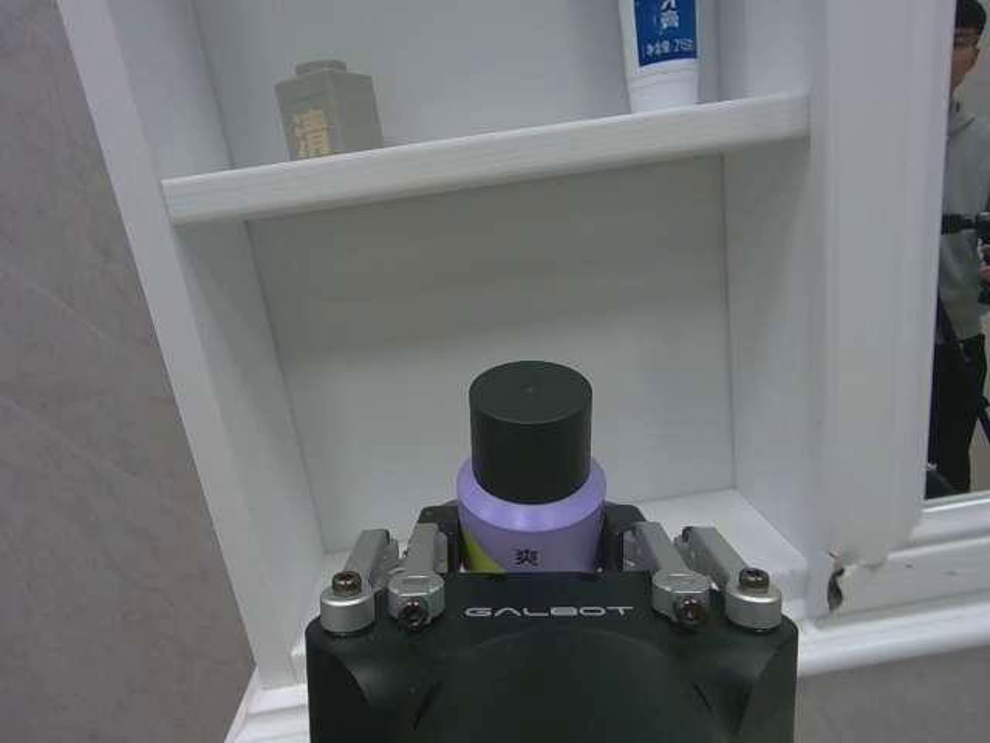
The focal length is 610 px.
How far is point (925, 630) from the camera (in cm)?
29.1
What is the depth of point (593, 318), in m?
0.360
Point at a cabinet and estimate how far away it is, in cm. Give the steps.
Position in the image: (464, 155)
Edge pixels: (169, 370), (929, 316)
Size in pixels = √((929 - 169)² + (370 - 316)²) = 762 px
Actual size ≈ 32.0 cm
Depth = focal length × actual size / size in pixels = 610 × 32.0 / 762 = 25.6 cm
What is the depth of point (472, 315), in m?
0.354
